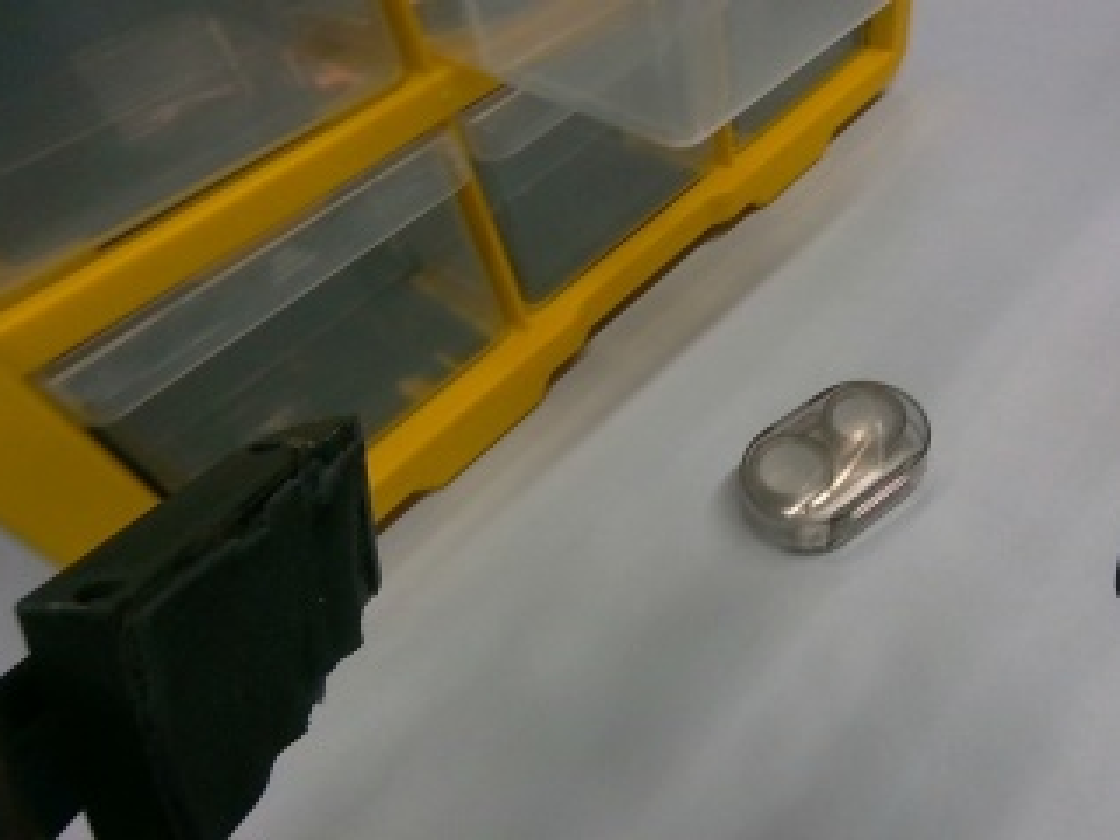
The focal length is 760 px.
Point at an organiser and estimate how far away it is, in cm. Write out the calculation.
Position in the image: (327, 330)
Endpoints: (125, 451), (471, 246)
Apparent size = sqrt((471 - 125)**2 + (451 - 246)**2) = 402 px
Actual size ~ 11.1 cm
Distance from the camera = focal length * actual size / apparent size = 760 * 11.1 / 402 = 21.0 cm
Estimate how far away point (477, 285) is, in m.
0.255
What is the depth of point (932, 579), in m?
0.222
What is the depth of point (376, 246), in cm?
21.9
